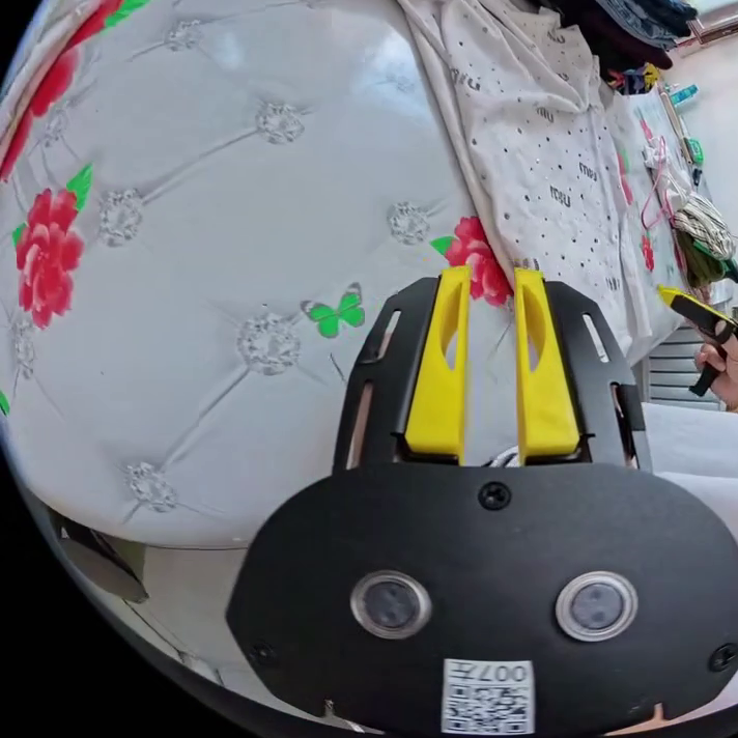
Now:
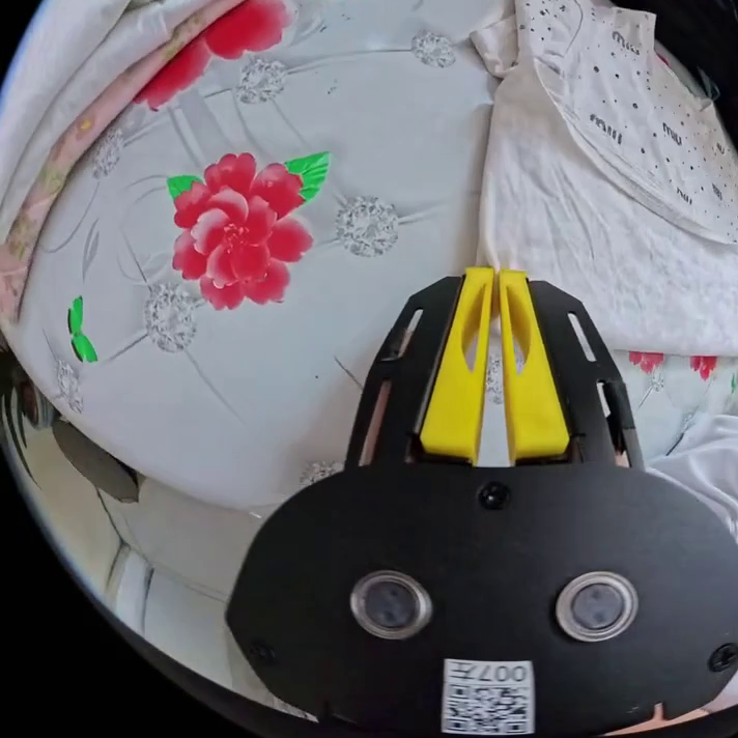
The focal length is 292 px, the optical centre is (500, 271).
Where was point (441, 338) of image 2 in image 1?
moved
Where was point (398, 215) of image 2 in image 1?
[142, 197]
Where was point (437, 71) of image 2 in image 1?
[186, 52]
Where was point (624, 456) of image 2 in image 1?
on the gripper
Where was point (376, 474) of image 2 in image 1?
on the gripper
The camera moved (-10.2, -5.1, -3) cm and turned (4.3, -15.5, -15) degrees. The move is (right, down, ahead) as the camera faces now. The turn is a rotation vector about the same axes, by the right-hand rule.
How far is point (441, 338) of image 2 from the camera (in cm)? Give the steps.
Match in image 1: it moved, so can't triangulate
Depth by eye ≈ 8.7 cm
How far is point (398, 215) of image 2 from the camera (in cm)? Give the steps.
Match in image 1: (142, 197)
Lens distortion: too large to triangulate
Depth by eye ≈ 17.2 cm
